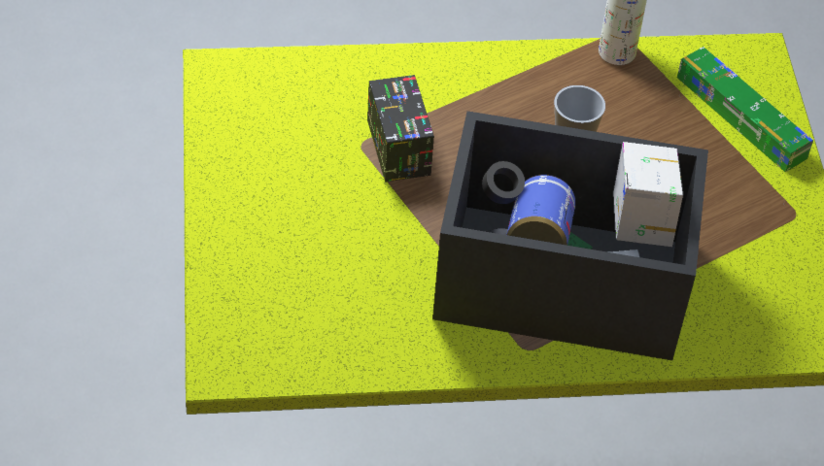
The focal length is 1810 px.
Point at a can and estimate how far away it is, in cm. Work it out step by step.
Position in the image: (543, 211)
Opposite edges: (515, 203), (573, 214)
Size in the image = sqrt((573 - 515)**2 + (214 - 203)**2) = 59 px
Physical size ~ 7.1 cm
Distance = focal length * physical size / size in the image = 1810 * 7.1 / 59 = 217.8 cm
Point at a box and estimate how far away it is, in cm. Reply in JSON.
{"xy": [647, 194], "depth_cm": 211.5}
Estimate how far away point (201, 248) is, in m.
2.299
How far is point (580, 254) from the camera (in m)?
2.100
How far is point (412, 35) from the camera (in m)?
3.701
